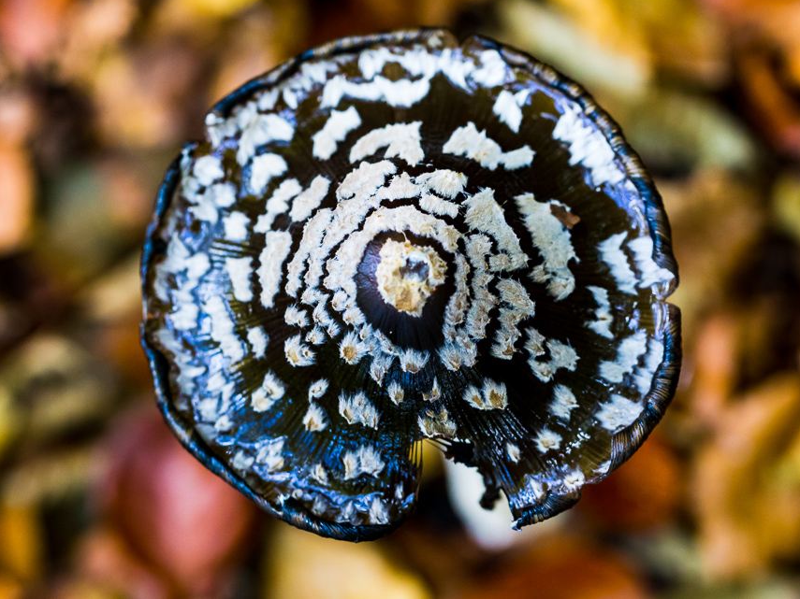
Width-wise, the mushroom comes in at 7 centimetres.
